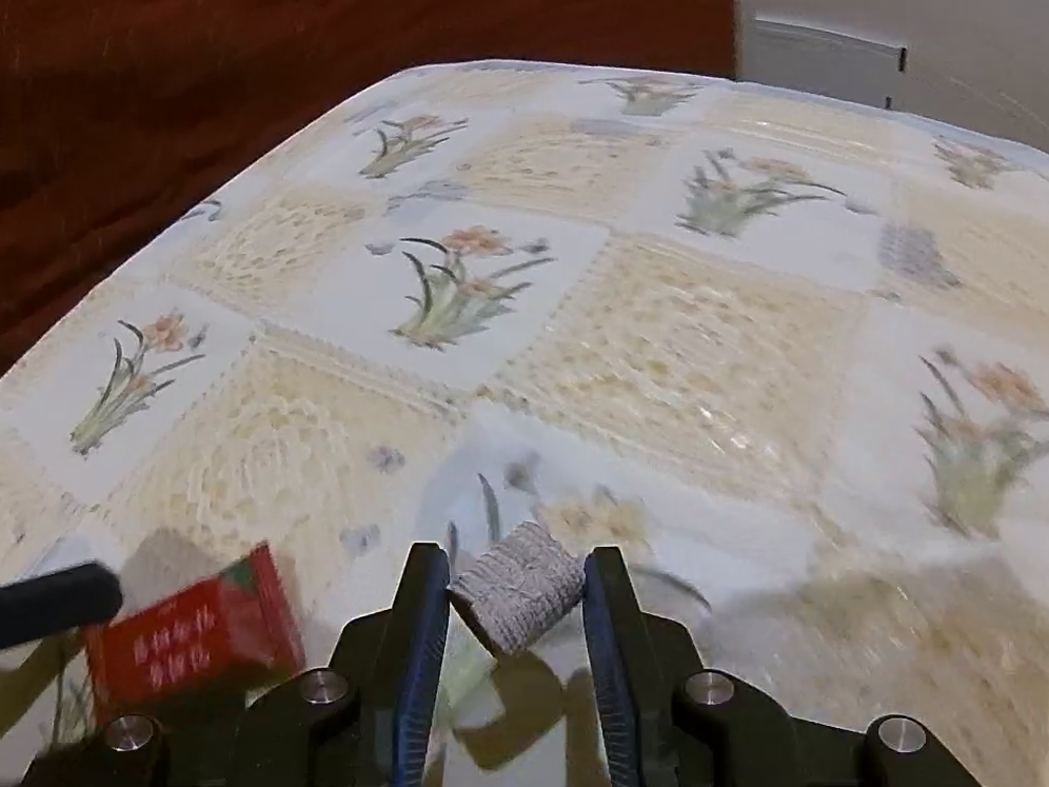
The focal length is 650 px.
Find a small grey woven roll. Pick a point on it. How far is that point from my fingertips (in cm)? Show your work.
Where the fingertips would meet: at (516, 574), depth ≈ 12.9 cm
Small grey woven roll: at (518, 601), depth ≈ 11.6 cm
Forward = object depth - fingertip depth = 11.6 - 12.9 = -1.3 cm
Right of the fingertips ≈ 0.0 cm
Down from the fingertips ≈ 0.1 cm
Distance = sqrt(forward^2 + right^2 + down^2) = sqrt((-1.3)^2 + 0.0^2 + 0.1^2) = 1.3 cm
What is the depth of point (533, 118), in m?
0.345
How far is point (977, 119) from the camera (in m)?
1.148
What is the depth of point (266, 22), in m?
0.528
